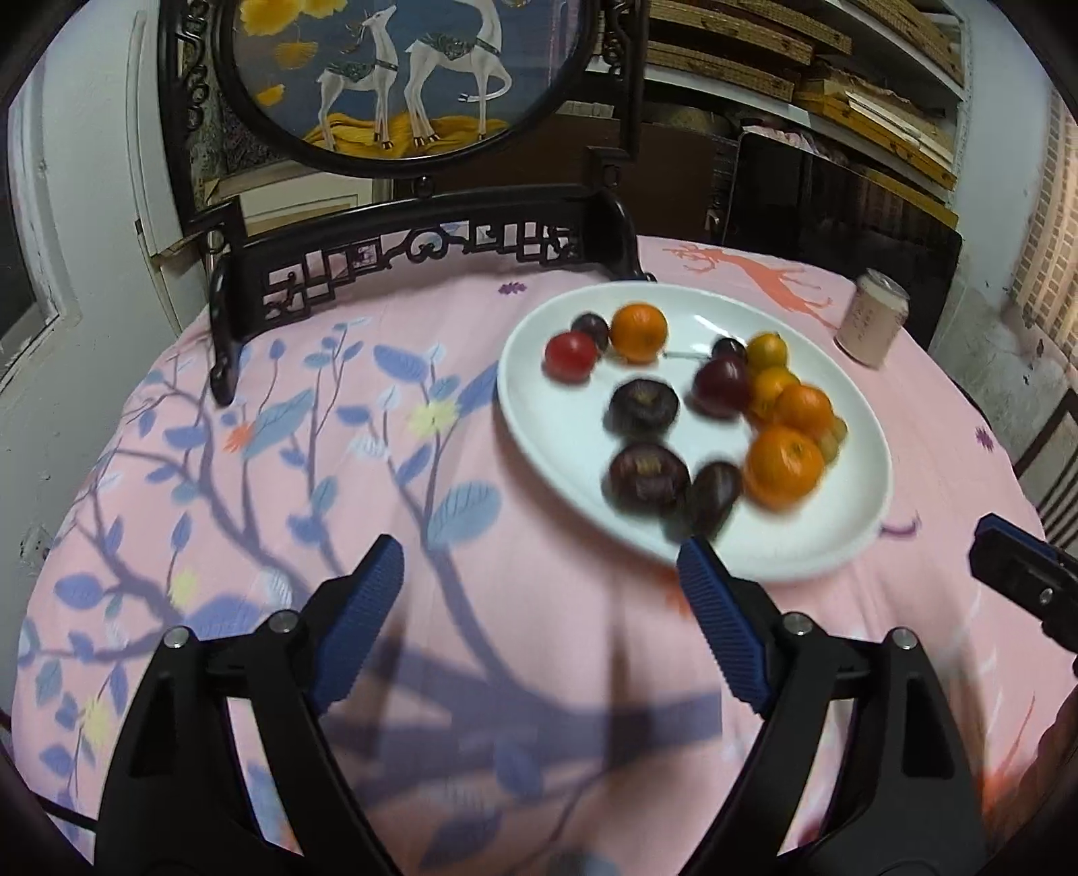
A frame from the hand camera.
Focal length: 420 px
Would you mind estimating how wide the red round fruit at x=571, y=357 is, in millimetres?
roughly 31 mm
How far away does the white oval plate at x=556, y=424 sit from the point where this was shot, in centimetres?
Its depth is about 23.2 cm.
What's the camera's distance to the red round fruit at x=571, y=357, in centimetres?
24.4 cm.
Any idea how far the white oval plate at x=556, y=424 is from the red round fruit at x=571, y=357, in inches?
Estimated: 1.7 in.
